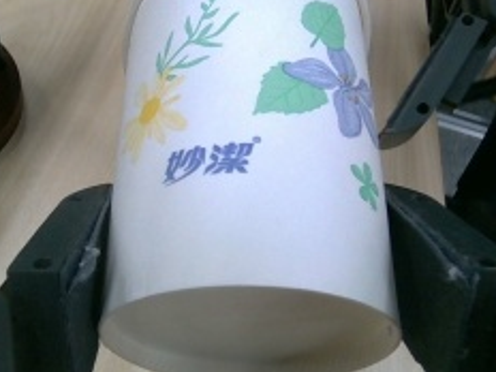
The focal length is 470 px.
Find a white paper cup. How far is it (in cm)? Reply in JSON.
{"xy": [251, 287], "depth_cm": 6.1}
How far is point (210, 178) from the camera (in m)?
0.069
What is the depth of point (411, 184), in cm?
23.9
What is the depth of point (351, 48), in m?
0.087
